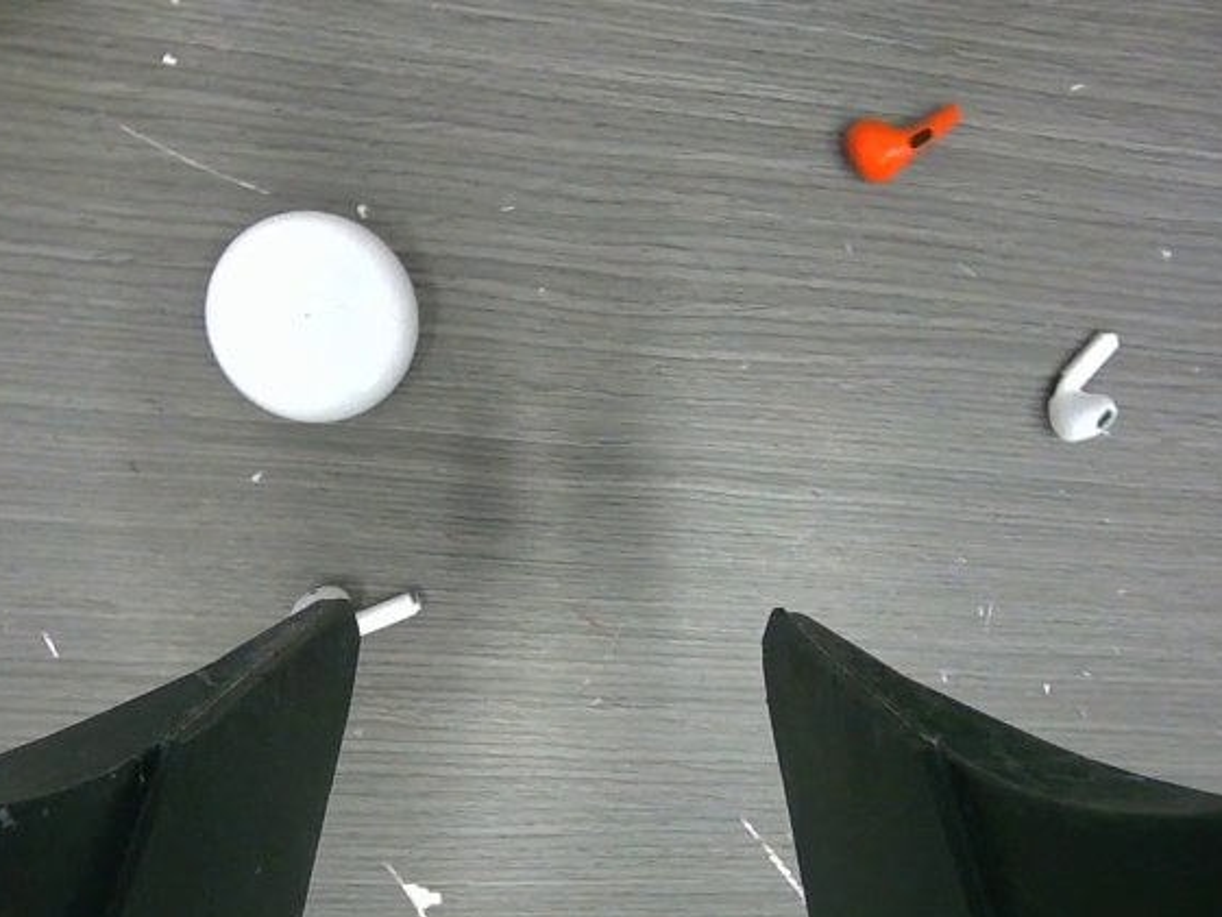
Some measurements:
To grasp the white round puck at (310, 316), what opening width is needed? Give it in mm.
49 mm
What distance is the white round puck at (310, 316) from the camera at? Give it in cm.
19.8 cm
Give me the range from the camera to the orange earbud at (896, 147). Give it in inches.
8.5 in
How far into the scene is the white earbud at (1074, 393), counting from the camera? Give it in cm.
23.7 cm
